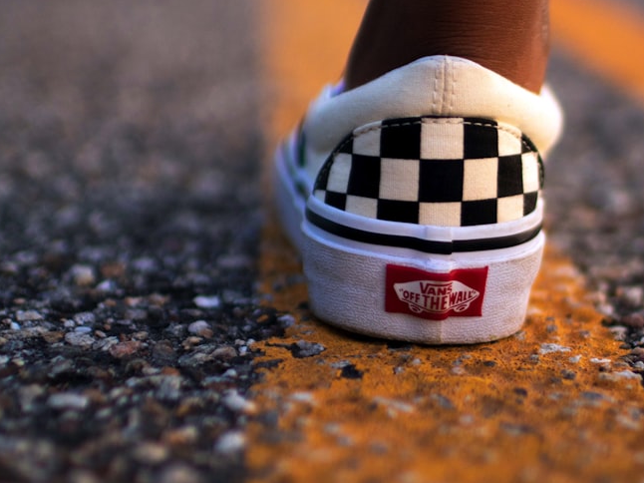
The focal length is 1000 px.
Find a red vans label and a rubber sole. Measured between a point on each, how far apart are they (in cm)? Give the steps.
Red vans label: at (436, 292), depth ≈ 29.7 cm
Rubber sole: at (407, 279), depth ≈ 29.8 cm
Difference in the image plane ≈ 0.9 cm
Depth difference = 29.8 - 29.7 = 0.1 cm
Distance = √(difference in the image plane² + depth difference²) = √(0.9² + 0.1²) = 0.9 cm
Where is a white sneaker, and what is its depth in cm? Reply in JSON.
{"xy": [420, 202], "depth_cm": 29.6}
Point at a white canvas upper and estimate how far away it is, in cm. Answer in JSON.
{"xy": [429, 100], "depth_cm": 29.5}
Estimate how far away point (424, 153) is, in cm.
29.6
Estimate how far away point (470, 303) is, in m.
0.302
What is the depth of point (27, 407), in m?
0.265
